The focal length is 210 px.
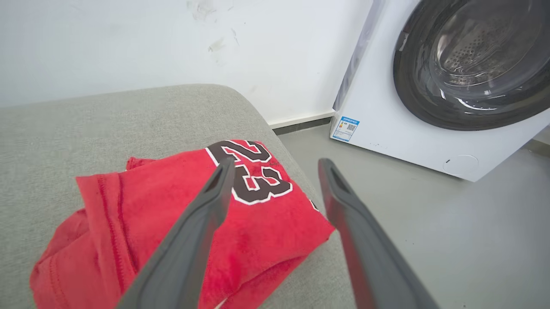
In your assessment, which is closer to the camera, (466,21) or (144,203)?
(144,203)

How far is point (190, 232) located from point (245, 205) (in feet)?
0.39

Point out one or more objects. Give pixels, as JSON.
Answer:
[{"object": "floor", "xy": [430, 231]}]

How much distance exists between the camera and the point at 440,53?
577 mm

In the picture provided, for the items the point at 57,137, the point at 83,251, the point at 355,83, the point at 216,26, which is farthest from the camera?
the point at 355,83

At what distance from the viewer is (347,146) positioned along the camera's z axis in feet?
2.95

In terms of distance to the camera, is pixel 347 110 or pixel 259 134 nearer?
pixel 259 134

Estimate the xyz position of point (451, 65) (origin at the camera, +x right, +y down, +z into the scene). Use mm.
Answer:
(512, -249, 586)

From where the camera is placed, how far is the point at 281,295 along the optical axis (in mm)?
182

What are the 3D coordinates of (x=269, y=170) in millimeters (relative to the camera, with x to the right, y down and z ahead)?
(-5, 21, 226)

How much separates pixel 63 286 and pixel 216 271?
0.10 metres

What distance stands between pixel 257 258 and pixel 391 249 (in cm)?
12.6

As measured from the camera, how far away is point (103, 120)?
302 millimetres

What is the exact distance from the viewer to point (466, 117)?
2.058 ft

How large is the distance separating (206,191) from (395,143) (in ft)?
2.89

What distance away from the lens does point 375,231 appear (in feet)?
0.22

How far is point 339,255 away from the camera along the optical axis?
21.4 cm

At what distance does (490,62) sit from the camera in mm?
561
